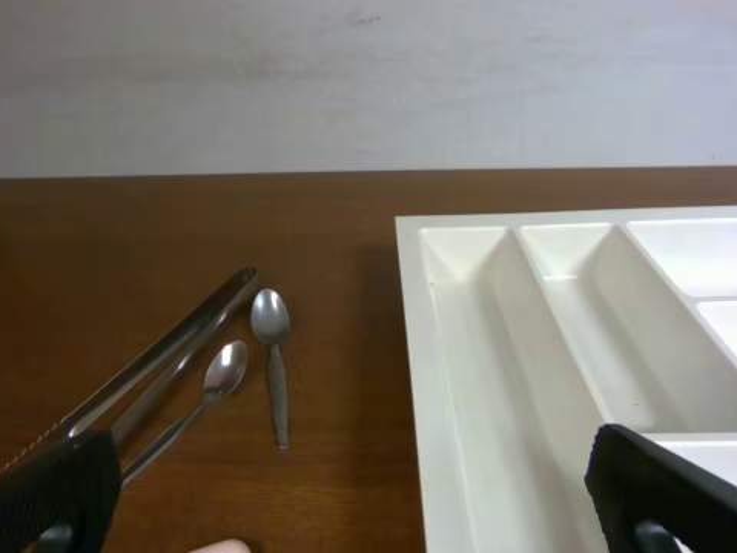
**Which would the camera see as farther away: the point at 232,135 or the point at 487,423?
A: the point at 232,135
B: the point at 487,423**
A: the point at 232,135

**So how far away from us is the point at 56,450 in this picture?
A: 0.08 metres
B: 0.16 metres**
A: 0.08 metres

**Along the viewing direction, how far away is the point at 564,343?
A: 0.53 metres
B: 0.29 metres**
B: 0.29 metres

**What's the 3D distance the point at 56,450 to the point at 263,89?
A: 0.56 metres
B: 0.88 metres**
A: 0.56 metres

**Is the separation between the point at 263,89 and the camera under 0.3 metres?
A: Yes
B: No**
B: No

